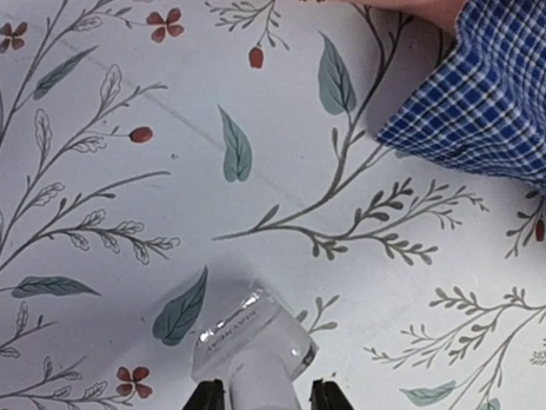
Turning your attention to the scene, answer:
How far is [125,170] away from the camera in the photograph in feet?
0.433

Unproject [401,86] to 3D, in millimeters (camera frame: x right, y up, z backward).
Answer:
(51, 46, -147)

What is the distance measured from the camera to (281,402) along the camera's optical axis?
0.244 ft

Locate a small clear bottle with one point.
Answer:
(253,359)

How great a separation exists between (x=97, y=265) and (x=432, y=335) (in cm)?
13.3

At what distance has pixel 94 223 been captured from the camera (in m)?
0.131

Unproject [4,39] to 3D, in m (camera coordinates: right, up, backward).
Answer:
(-0.105, 0.064, -0.123)

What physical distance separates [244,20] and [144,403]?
0.148 m

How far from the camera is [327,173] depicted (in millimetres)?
143

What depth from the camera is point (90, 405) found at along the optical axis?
13.1cm

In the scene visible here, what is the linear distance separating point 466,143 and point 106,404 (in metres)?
0.159

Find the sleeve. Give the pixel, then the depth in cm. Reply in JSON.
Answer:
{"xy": [535, 71], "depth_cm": 11.0}

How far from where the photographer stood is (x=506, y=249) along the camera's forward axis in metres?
0.156

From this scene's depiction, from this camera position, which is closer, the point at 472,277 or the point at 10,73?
the point at 10,73

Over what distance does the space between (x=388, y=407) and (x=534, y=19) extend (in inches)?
6.22

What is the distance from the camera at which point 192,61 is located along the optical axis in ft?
0.442

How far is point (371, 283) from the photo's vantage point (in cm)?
14.6

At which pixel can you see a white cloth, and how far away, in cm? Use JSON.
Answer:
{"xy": [71, 212], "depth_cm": 12.9}

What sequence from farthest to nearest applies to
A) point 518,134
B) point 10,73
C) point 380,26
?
1. point 380,26
2. point 10,73
3. point 518,134

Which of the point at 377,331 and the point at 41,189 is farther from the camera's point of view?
the point at 377,331
